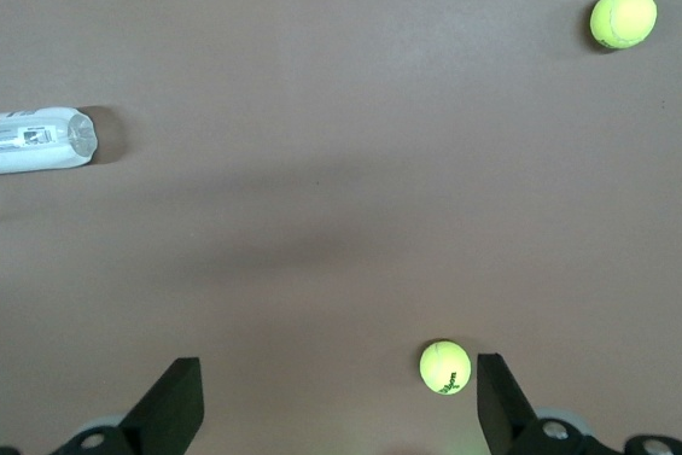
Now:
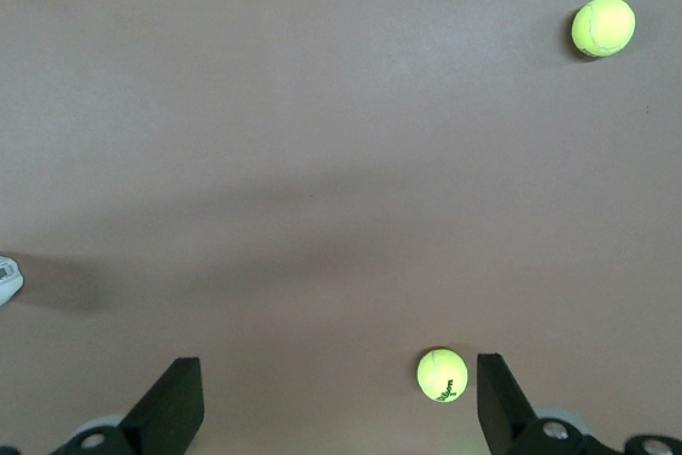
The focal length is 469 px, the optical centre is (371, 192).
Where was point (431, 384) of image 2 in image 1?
[434, 376]
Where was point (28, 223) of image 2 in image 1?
[26, 203]
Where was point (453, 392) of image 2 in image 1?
[455, 385]
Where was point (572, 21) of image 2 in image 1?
[592, 10]
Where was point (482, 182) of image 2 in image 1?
[492, 174]
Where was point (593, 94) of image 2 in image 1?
[608, 87]
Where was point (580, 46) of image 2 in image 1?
[598, 37]
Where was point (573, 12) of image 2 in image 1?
[593, 2]
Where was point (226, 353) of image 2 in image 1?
[226, 339]
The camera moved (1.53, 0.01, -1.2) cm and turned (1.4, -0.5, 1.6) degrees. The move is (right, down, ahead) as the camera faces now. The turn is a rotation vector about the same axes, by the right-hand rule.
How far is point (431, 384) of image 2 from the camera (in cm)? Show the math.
In image 1: (434, 376)
Lens distortion: small
With the camera's turn undone = (434, 376) rotated by (-1.4, 0.5, -1.6) degrees = (444, 388)
Disparity in x = 444 − 431 = 13 px
Pixels from centre = 444 − 371 = 73 px
Depth = (focal length × move right − pixels from centre × move ahead) / disparity = (469 × 1.53 − 73 × (-1.2)) / 13 = (717.57 − (-87.6)) / 13 = 805.17 / 13 = 61.9 cm
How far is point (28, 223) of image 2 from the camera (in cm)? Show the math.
In image 1: (26, 203)
Lens distortion: small
With the camera's turn undone = (26, 203) rotated by (-1.4, 0.5, -1.6) degrees = (32, 224)
Disparity in x = 32 − 28 = 4 px, too small to triangulate
Depth ≈ 64.5 cm
